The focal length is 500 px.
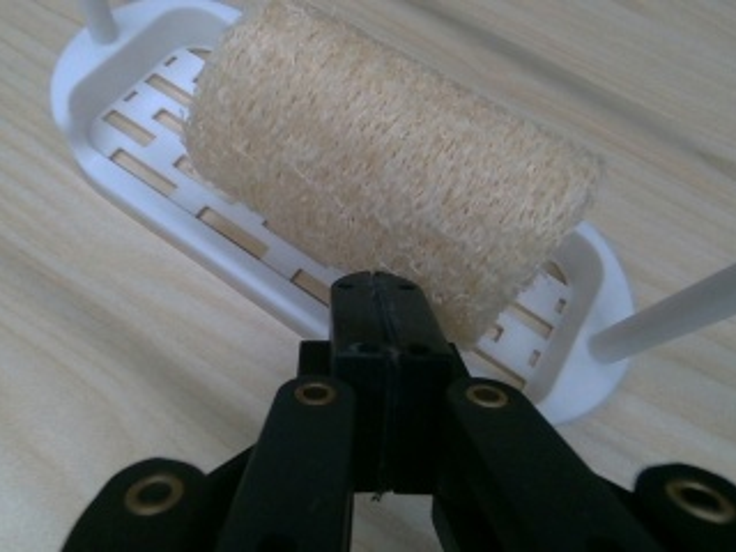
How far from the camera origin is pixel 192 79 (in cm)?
15.0

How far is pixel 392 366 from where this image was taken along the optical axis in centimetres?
7.4

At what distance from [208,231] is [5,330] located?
55 millimetres

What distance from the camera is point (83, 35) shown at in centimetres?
13.2

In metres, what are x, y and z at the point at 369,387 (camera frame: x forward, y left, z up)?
(0.074, 0.000, -0.016)

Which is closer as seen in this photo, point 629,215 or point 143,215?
point 143,215

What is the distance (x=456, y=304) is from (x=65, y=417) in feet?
0.303

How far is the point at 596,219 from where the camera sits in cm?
15.8

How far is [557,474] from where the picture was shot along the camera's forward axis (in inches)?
2.24

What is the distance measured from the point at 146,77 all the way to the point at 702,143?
0.182m

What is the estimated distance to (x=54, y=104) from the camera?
4.86 inches

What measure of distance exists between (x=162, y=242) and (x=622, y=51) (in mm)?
173

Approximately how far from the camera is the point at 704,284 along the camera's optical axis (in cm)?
9.2

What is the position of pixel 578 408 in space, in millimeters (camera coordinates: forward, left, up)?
(116, -47, -30)

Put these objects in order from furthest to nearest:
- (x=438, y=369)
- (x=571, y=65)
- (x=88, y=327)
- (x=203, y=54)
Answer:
(x=571, y=65)
(x=203, y=54)
(x=88, y=327)
(x=438, y=369)

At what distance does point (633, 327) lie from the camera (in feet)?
0.354

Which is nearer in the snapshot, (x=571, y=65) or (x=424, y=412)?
(x=424, y=412)
